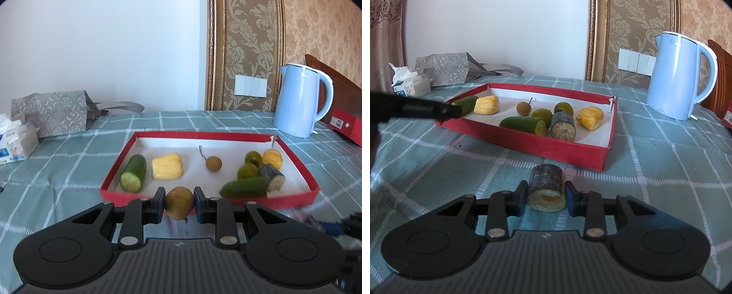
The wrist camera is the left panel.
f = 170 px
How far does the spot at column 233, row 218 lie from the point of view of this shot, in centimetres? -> about 7.7 centimetres
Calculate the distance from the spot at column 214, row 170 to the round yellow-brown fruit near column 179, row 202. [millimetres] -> about 160 millimetres
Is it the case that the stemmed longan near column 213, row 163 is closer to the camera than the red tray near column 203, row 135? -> yep
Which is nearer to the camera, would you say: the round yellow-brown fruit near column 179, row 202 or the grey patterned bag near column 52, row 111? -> the round yellow-brown fruit
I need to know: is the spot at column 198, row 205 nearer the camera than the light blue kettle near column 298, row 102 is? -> yep
